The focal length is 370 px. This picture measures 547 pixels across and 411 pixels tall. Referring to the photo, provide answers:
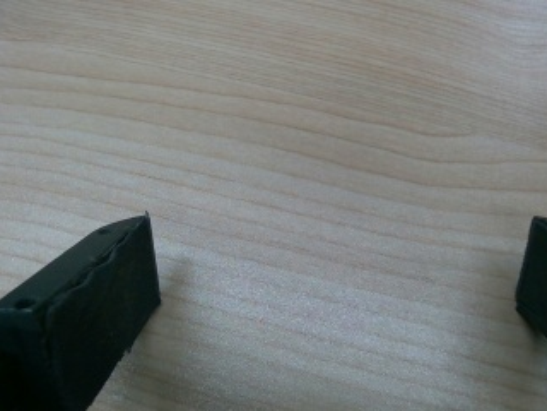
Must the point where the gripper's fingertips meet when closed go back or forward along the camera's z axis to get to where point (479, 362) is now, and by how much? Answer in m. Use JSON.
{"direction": "back", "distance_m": 0.024}

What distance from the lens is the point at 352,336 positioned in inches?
3.62

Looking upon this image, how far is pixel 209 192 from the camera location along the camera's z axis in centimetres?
11.2

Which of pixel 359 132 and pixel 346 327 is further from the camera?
pixel 359 132

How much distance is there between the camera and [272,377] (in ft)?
0.293

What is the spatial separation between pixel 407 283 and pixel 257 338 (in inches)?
1.65

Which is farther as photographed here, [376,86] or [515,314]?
[376,86]

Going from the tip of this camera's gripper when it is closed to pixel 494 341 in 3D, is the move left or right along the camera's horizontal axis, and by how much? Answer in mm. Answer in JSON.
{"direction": "right", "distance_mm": 38}

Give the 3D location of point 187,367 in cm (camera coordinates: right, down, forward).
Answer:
(-2.1, 3.9, 9.2)

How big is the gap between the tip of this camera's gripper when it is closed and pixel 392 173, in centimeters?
2.6

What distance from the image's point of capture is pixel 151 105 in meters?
0.129

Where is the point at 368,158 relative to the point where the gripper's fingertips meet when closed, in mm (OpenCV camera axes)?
(12, -23, 3)

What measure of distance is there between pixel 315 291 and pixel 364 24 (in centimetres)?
10.5

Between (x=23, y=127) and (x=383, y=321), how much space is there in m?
0.128

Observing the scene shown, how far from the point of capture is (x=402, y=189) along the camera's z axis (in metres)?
0.109

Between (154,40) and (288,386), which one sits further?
(154,40)

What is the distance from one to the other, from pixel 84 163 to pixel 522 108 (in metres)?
0.145

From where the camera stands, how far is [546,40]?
0.133 metres

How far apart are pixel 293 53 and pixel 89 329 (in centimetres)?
11.1

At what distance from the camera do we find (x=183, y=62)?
0.450 feet

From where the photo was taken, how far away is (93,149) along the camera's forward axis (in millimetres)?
122

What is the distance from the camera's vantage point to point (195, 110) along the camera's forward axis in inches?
4.99

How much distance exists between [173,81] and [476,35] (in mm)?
115

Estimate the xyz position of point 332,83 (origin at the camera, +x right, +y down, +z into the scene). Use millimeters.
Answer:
(21, -43, 129)

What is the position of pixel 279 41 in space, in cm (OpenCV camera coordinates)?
(0.3, -6.1, 13.9)

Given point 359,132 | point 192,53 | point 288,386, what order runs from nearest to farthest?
1. point 288,386
2. point 359,132
3. point 192,53

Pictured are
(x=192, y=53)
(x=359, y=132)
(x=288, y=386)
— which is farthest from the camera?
(x=192, y=53)
